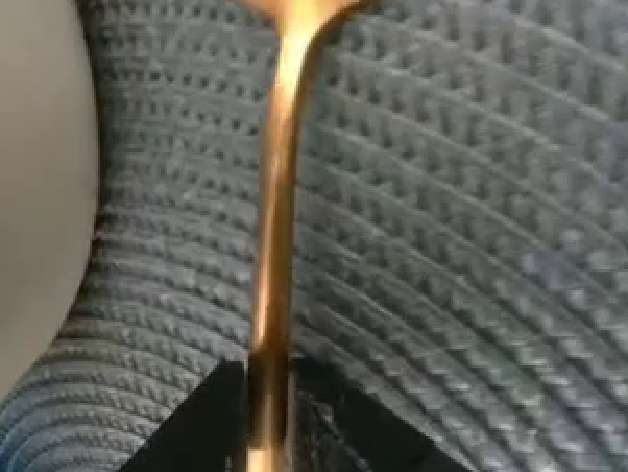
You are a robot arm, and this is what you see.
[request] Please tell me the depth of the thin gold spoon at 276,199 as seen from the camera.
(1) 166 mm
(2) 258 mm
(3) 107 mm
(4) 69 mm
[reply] 3
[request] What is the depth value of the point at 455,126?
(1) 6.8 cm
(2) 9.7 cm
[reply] 2
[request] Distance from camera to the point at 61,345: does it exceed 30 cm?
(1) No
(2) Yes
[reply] 1
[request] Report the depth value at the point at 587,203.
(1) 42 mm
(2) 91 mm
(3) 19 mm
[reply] 2
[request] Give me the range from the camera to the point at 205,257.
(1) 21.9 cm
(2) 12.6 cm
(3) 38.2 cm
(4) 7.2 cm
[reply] 2
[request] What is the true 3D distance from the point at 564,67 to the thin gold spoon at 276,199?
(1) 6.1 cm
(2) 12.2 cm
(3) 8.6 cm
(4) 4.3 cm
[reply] 4
